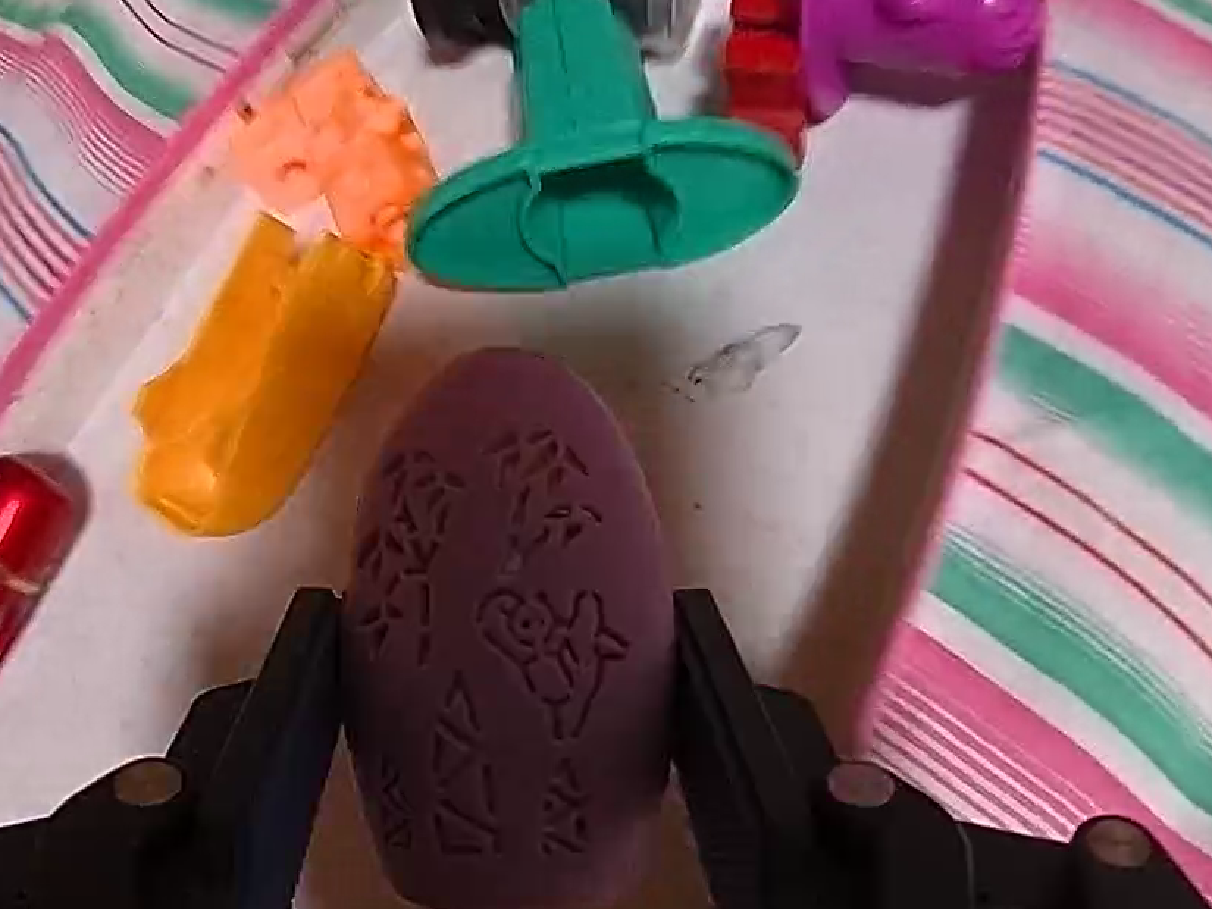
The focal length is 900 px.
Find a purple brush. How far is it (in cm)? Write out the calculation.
Position in the image: (507, 633)
Edge pixels: (344, 630), (672, 630)
Apparent size = 672 - 344 = 328 px
Physical size ≈ 3.8 cm
Depth = focal length · physical size / apparent size = 900 · 3.8 / 328 = 10.4 cm
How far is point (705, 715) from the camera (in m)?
0.089
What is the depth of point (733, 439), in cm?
16.1
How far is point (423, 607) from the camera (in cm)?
9.9
